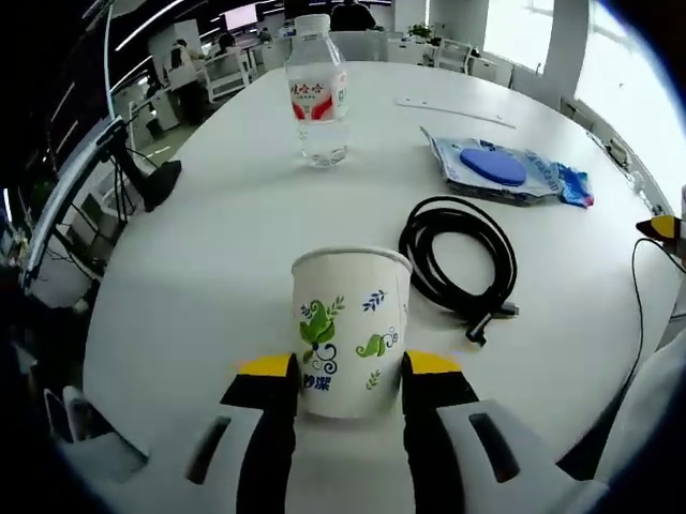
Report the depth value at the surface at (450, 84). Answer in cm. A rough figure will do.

51

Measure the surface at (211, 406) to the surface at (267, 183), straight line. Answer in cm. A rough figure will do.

23

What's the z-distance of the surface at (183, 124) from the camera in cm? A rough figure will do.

235

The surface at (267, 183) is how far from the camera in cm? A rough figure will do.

24

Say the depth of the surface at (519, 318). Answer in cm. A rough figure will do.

15

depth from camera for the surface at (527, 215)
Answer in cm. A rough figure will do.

21

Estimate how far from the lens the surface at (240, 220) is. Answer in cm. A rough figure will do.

21

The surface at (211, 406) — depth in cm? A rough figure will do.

12

